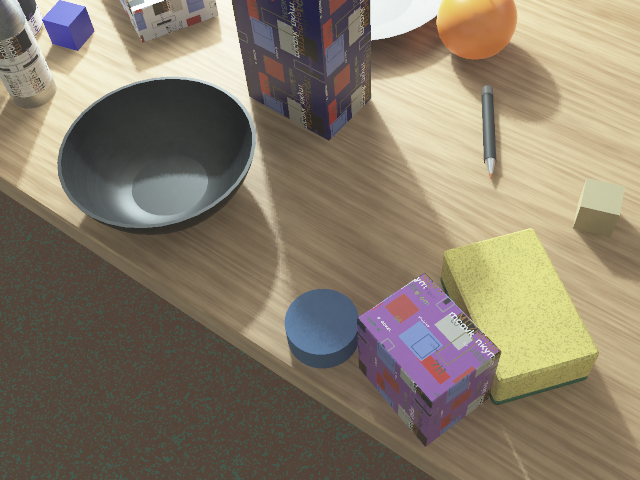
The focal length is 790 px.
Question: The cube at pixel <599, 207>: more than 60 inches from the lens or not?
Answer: no

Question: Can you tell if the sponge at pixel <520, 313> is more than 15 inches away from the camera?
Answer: yes

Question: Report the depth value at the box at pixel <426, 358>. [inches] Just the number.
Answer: 19.7

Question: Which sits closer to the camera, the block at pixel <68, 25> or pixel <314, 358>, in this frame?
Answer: pixel <314, 358>

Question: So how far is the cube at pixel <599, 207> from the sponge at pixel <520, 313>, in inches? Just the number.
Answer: 4.9

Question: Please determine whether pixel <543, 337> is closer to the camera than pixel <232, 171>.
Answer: yes

